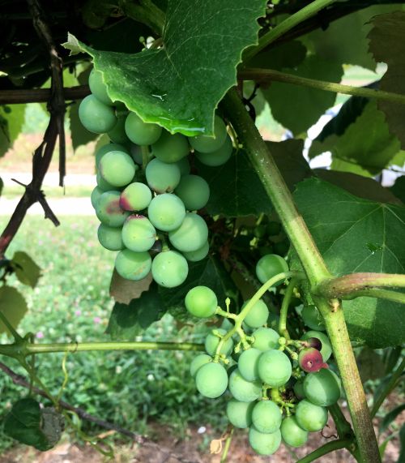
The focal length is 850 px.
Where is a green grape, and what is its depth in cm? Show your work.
Pixel: (189, 233)
Edges: (176, 247), (203, 220)
Size in pixels = √((203 − 176)² + (247 − 220)²) = 38 px
Real size ≈ 1.7 cm
Distance = focal length × real size / size in pixels = 850 × 1.7 / 38 = 38.0 cm
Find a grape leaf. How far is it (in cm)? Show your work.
Pixel: (234, 188)
Edges: (196, 160), (266, 213)
Size in pixels = √((266 − 196)² + (213 − 160)²) = 88 px
Real size ≈ 4.7 cm
Distance = focal length × real size / size in pixels = 850 × 4.7 / 88 = 45.4 cm
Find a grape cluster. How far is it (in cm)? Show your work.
Pixel: (150, 189)
Edges: (100, 72), (176, 285)
Size in pixels = √((176 − 100)² + (285 − 72)²) = 226 px
Real size ≈ 9.5 cm
Distance = focal length × real size / size in pixels = 850 × 9.5 / 226 = 35.7 cm
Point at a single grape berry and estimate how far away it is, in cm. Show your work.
Pixel: (270, 267)
Edges: (257, 275), (284, 260)
Size in pixels = √((284 − 257)² + (275 − 260)²) = 31 px
Real size ≈ 1.5 cm
Distance = focal length × real size / size in pixels = 850 × 1.5 / 31 = 41.1 cm
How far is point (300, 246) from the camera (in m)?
0.352
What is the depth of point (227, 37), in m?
0.326
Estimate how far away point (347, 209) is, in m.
0.413
